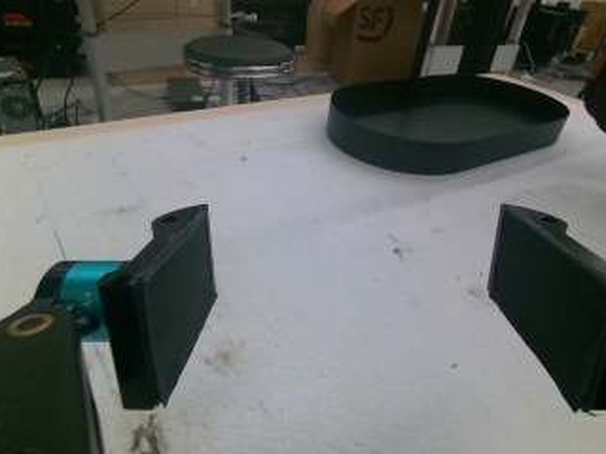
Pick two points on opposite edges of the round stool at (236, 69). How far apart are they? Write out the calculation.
Real size ≈ 27.8 cm
Edges: (190, 69), (294, 69)
Size in the image = 294 − 190 = 104 px
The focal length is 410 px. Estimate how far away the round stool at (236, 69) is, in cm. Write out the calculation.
Depth = focal length × real size / size in the image = 410 × 27.8 / 104 = 109.6 cm
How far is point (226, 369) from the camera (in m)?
0.177
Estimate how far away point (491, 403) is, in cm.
17.6
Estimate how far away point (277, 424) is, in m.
0.159
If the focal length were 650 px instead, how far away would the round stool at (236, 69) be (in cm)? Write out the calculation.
Depth = focal length × real size / size in the image = 650 × 27.8 / 104 = 173.8 cm
